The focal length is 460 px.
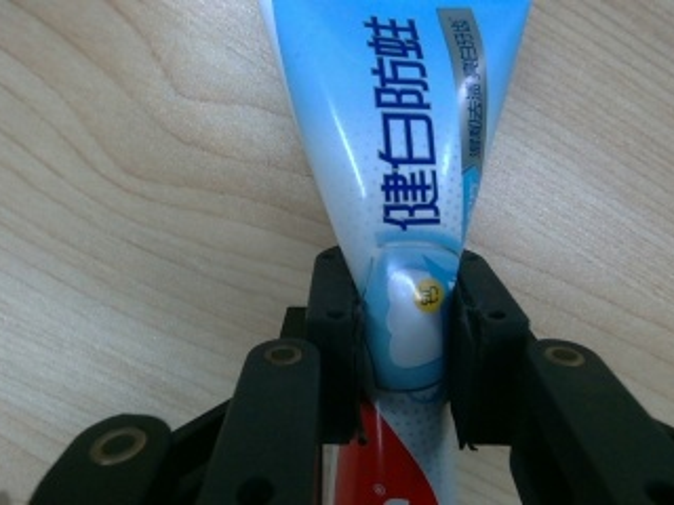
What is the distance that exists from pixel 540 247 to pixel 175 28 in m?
0.112

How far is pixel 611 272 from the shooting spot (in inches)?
4.93

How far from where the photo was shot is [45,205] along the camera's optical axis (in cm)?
12.4

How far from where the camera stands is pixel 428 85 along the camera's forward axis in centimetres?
7.7

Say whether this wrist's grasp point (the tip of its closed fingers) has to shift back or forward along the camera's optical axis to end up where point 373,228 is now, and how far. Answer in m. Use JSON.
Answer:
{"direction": "back", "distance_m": 0.032}

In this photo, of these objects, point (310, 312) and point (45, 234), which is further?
point (45, 234)

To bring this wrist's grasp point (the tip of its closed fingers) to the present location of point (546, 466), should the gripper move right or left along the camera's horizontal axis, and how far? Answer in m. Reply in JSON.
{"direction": "right", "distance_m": 0.018}

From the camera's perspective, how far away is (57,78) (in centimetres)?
11.9

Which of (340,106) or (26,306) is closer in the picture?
(340,106)

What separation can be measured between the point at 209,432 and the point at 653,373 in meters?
0.128

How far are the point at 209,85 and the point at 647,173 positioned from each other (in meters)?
0.120

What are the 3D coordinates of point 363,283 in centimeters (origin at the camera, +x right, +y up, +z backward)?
(0.5, -0.6, -8.4)

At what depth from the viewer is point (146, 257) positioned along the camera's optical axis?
0.412ft

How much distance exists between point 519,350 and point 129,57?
0.115m

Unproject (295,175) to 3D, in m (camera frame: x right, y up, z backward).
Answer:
(-0.011, 0.021, -0.123)

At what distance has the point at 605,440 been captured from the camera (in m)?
0.053

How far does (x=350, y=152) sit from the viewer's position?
0.078 m

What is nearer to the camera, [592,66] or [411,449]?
[411,449]

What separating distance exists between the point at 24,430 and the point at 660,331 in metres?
0.184

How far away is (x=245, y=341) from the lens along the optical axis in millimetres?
129

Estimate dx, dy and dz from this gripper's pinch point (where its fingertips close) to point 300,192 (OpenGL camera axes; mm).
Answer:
(-23, 25, -11)

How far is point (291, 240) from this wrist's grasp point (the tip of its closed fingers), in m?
0.031

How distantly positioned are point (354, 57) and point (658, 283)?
0.109 m

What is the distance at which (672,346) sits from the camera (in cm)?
12.8

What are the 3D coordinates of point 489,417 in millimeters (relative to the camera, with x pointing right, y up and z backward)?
(27, -29, -79)
